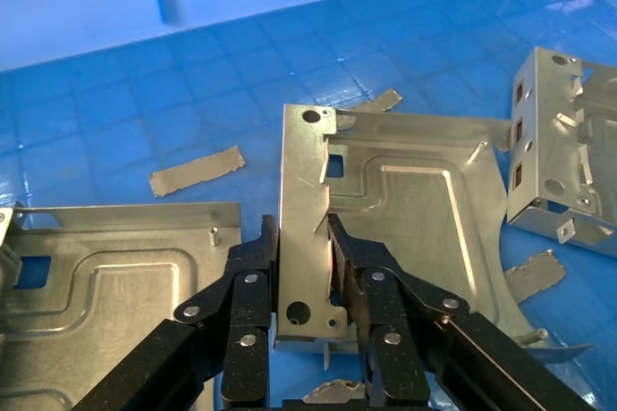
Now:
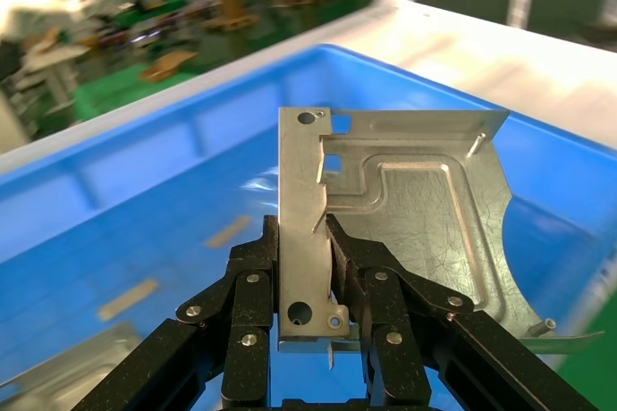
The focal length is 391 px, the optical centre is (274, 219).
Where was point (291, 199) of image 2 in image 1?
moved
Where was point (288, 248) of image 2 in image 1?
moved
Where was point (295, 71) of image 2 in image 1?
out of view
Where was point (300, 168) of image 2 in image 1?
moved
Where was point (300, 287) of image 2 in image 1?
moved
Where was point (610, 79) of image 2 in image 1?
out of view
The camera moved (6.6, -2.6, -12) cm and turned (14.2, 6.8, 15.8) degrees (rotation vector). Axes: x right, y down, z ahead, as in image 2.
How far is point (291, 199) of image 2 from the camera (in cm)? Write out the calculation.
In image 1: it moved, so can't triangulate
Estimated depth ≈ 16.8 cm
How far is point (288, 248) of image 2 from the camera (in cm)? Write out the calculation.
In image 1: it moved, so can't triangulate
Estimated depth ≈ 15.7 cm
